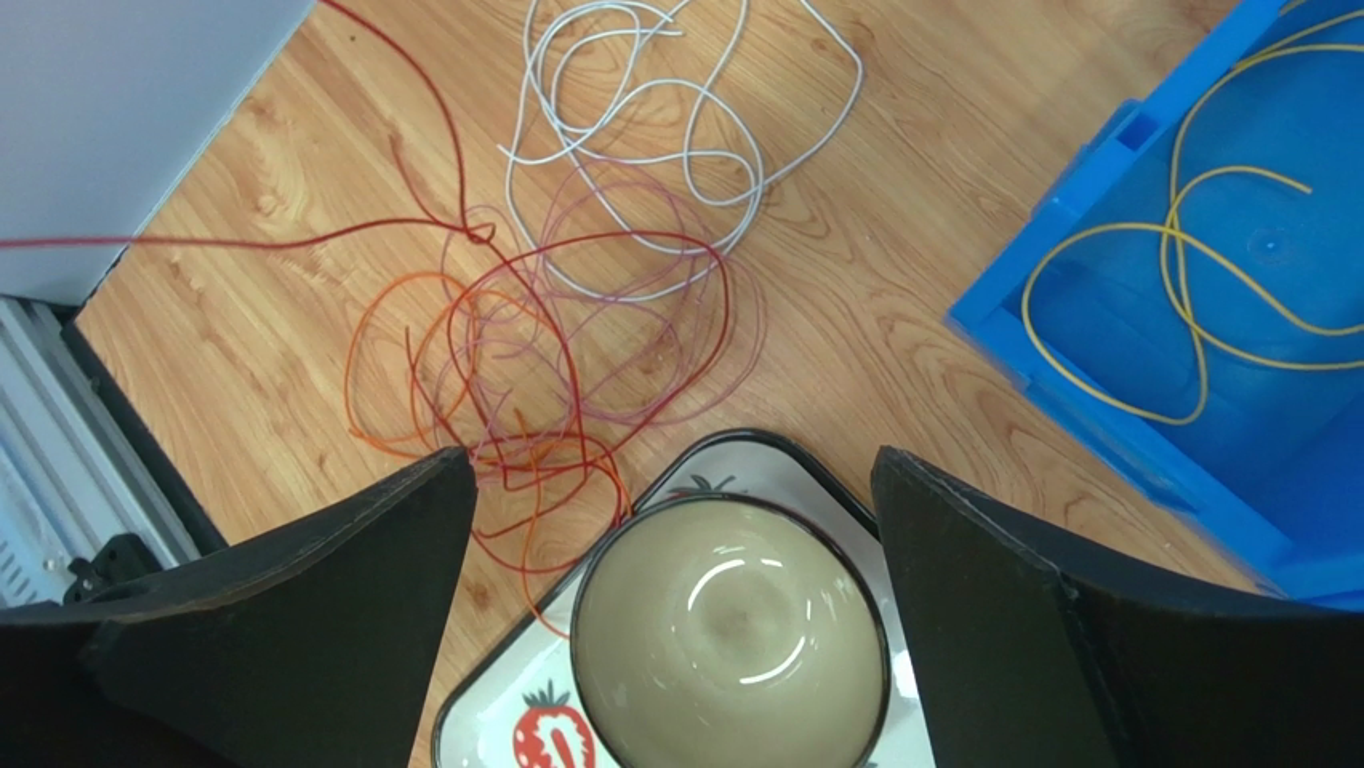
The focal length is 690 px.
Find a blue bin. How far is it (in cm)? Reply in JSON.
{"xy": [1257, 471], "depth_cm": 28.3}
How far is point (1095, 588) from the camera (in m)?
0.070
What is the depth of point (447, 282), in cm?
39.7
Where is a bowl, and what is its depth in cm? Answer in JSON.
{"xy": [727, 639], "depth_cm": 32.9}
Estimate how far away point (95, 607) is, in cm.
6.4
